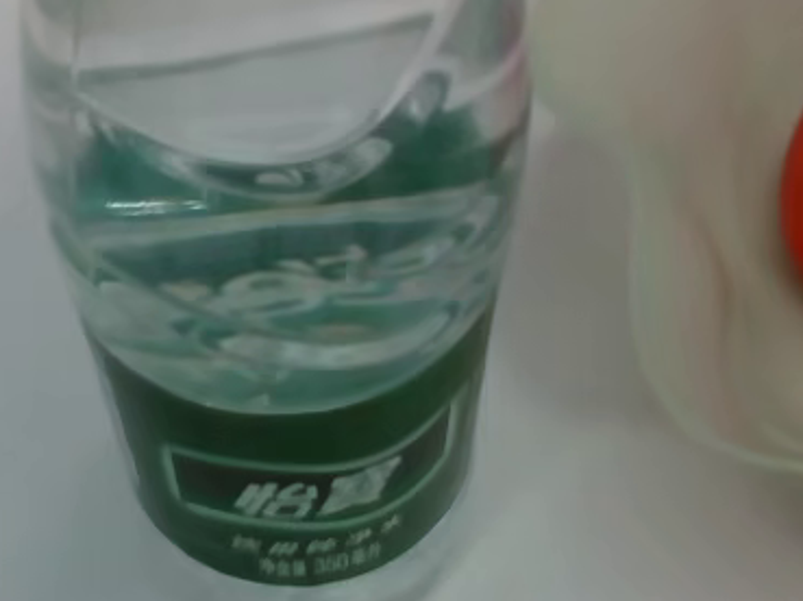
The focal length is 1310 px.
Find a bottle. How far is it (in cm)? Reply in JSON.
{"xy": [277, 345], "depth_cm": 15.5}
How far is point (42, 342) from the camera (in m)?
0.274
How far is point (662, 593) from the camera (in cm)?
23.5
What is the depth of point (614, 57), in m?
0.233
